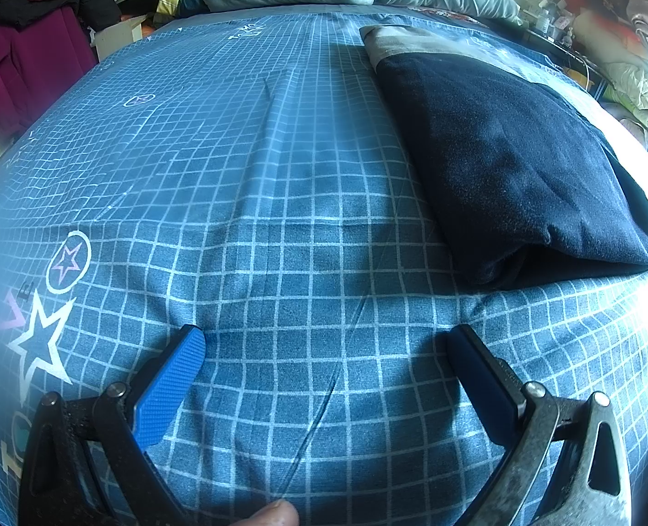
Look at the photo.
the folded navy garment at (510, 163) distance to camera - 103 mm.
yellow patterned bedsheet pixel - No yellow patterned bedsheet in view.
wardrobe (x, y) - Not found.
blue bedsheet (x, y) - (281, 235)
